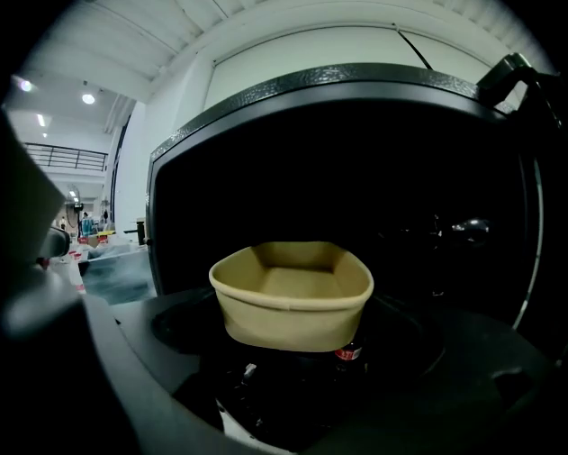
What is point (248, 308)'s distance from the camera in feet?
0.204

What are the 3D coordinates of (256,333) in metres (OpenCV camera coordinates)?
(-0.015, 0.059, 0.064)

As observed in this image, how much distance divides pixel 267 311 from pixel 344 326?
0.136 feet

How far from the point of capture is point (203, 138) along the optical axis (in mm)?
83

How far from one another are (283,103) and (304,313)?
0.111m

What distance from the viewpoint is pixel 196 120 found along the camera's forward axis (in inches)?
3.34

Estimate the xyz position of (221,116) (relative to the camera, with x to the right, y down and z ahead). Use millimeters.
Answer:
(-44, -78, 75)

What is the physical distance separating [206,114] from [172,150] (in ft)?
0.170

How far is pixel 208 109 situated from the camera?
0.080 metres

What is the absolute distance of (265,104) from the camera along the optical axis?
6.4 centimetres

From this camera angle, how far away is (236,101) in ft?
0.231

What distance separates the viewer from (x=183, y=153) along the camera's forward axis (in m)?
0.093

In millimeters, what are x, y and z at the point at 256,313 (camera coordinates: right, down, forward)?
(-14, 44, 62)

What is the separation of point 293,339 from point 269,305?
2.6cm

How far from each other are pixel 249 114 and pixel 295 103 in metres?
0.029

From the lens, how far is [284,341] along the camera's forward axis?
0.204 ft

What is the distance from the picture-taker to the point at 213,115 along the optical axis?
0.078 meters

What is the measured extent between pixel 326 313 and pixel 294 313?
0.015 m
